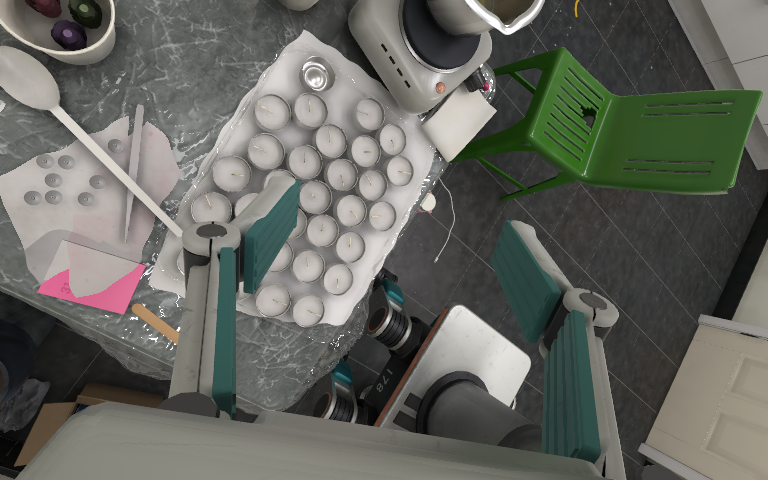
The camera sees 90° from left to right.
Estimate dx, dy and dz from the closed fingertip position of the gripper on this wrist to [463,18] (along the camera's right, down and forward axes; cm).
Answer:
(6.8, -20.8, 19.3)

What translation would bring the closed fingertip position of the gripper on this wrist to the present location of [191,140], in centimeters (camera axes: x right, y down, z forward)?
(-19.8, -9.7, 20.9)

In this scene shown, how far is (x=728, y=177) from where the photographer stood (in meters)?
0.947

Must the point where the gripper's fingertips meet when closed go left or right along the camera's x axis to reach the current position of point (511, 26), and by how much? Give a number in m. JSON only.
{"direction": "right", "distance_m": 0.111}

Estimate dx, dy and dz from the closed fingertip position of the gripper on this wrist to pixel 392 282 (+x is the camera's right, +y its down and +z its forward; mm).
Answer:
(15, 112, 821)

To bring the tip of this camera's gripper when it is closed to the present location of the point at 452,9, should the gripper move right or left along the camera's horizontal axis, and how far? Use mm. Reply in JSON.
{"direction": "right", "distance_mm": 58}

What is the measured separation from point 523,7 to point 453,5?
0.242 ft

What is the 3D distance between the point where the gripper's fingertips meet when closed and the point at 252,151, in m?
0.279

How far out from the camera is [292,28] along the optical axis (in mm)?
414

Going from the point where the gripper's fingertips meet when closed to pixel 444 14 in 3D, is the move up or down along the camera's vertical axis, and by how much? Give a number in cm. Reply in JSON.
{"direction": "up", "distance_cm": 21.8}

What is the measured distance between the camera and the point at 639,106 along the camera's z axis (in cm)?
115.5

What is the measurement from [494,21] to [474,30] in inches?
1.53

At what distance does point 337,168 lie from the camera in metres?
0.437

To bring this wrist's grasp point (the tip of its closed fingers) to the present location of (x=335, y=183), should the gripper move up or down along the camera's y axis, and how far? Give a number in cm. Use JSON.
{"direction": "up", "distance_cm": 6.2}

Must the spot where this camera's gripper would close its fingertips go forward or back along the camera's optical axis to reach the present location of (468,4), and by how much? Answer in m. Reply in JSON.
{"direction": "forward", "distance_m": 0.161}

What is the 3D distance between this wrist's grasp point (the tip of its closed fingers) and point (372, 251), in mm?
305

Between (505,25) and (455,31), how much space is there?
56mm

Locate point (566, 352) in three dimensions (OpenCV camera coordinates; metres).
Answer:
(0.052, 0.032, 0.110)

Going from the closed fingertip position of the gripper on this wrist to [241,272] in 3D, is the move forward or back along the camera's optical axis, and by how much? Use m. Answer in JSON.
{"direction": "back", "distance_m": 0.034}

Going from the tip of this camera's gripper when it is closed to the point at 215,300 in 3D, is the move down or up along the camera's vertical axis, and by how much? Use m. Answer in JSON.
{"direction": "down", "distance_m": 0.017}
